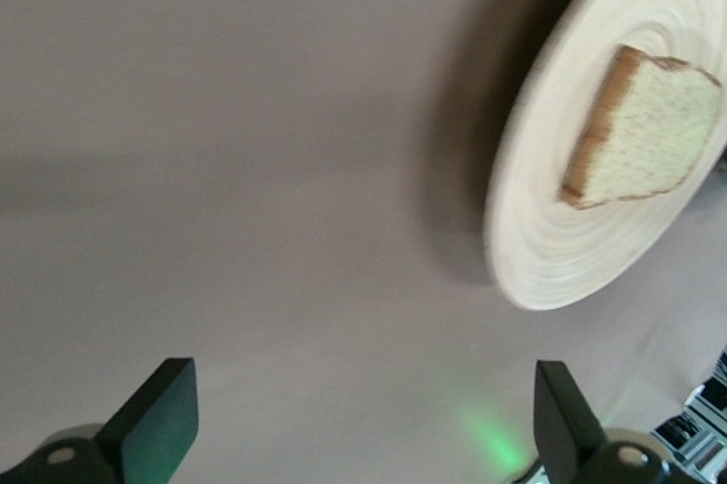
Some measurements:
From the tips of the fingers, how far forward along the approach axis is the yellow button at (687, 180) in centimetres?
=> yellow button not visible
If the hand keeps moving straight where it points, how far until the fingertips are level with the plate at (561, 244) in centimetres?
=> 24.2
